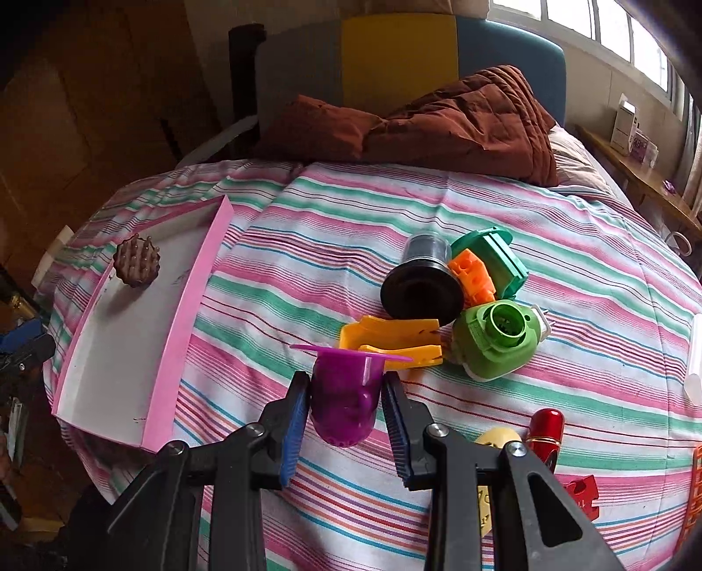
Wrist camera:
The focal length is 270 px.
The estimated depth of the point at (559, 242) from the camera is 23 centimeters.
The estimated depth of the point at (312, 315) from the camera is 21 centimeters.
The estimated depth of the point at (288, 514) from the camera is 12 centimeters.
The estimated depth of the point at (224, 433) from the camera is 15 centimeters.
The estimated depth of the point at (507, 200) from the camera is 28 centimeters.
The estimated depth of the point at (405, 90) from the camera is 62 centimeters.
